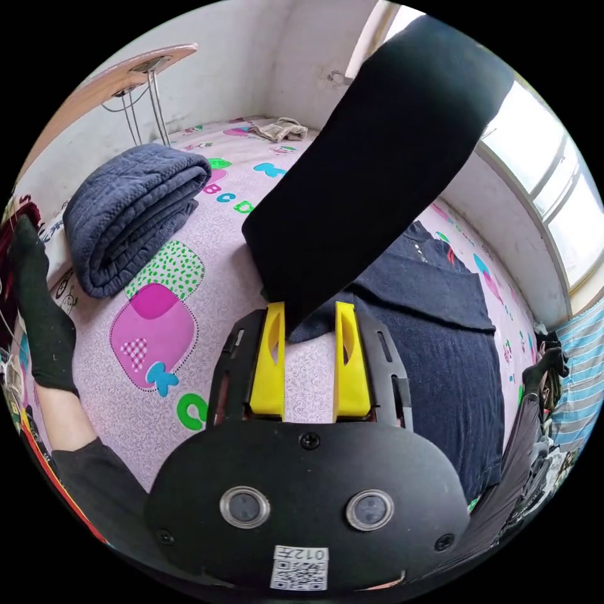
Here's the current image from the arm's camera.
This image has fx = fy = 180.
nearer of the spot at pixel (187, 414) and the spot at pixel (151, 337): the spot at pixel (187, 414)
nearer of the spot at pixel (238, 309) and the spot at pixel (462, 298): the spot at pixel (238, 309)
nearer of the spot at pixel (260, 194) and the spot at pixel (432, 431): the spot at pixel (432, 431)
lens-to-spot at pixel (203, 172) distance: 22 cm
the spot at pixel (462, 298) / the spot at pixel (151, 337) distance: 64 cm
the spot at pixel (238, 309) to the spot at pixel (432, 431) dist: 36 cm
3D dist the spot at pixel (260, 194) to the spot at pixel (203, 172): 16 cm
